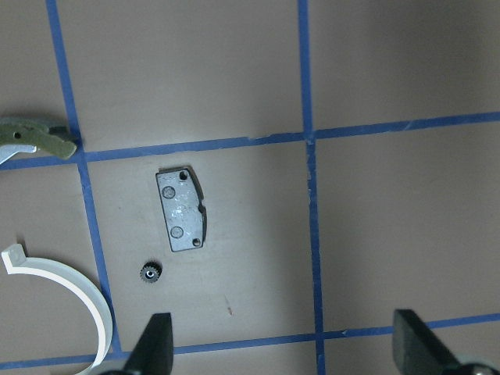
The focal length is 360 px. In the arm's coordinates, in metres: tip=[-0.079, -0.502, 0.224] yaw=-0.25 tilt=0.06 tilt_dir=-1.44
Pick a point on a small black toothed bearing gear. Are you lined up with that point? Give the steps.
Small black toothed bearing gear: pixel (150, 273)
Going straight down, the gripper lands at: (260, 205)
Offset right in the image ≈ -0.123 m
Offset up in the image ≈ -0.075 m
Image right, in the arm's axes = (cos(yaw), sin(yaw)) = (cos(-0.25), sin(-0.25)) = (0.969, -0.247)
Image up, in the arm's axes = (-sin(yaw), cos(yaw)) = (0.247, 0.969)
Move = offset right * image right + offset up * image up = -0.123 * (0.969, -0.247) + (-0.075) * (0.247, 0.969) = (-0.138, -0.042) m
Goal = tip + move = (-0.079, -0.502) + (-0.138, -0.042) = (-0.217, -0.544) m
Length of the move = sqrt((-0.138)^2 + (-0.042)^2) = 0.144 m
Lined up (within 0.02 m)? 0.144 >= 0.02, so no
